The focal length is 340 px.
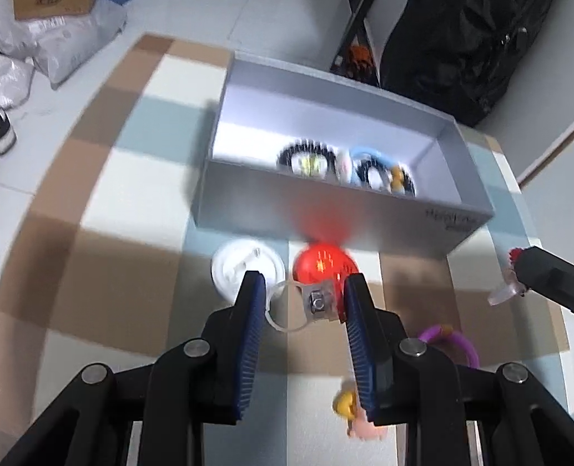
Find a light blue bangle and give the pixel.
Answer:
(364, 151)

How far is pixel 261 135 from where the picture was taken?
0.826 ft

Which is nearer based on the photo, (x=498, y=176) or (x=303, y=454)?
(x=303, y=454)

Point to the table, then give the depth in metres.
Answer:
(92, 277), 0.162 metres

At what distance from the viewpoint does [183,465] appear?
48 mm

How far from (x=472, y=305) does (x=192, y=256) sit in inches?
7.92

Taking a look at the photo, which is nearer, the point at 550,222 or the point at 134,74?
the point at 134,74

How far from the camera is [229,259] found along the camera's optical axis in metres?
0.192

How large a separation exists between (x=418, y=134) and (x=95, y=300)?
259 millimetres

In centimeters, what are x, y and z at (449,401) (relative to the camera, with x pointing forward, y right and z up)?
(5.9, 3.3, -3.6)

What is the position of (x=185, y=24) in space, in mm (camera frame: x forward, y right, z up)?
(1043, -382, 752)

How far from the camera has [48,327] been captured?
14.0cm

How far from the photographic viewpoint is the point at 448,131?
24.7cm

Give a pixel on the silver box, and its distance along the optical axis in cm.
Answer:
(337, 211), 18.6 cm

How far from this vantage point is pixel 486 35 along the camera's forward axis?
382 millimetres

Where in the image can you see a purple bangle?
(456,338)

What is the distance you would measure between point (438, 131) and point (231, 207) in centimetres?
18.4

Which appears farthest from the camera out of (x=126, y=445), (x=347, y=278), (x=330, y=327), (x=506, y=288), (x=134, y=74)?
(x=134, y=74)

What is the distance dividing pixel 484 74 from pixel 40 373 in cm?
61.7

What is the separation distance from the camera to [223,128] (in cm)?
24.4

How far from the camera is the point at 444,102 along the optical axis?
0.493m

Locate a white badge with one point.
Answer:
(237, 263)

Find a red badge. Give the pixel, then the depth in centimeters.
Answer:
[326, 263], 20.6 centimeters
